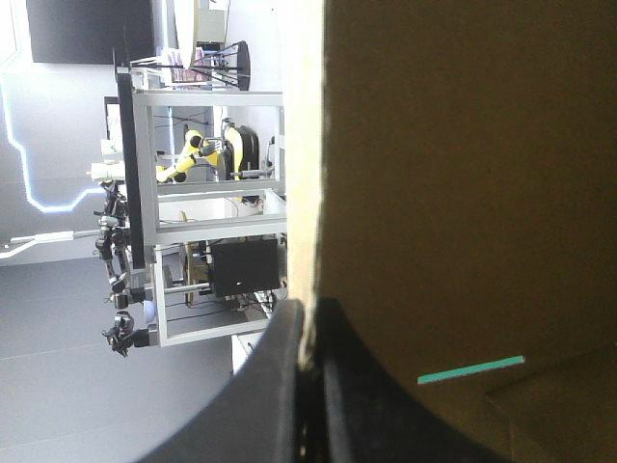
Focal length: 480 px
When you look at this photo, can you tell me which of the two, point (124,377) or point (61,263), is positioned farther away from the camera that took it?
point (61,263)
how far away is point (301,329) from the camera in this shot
10 centimetres
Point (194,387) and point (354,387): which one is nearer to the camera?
point (354,387)
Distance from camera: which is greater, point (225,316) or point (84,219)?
point (84,219)
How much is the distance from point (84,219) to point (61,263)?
38 centimetres
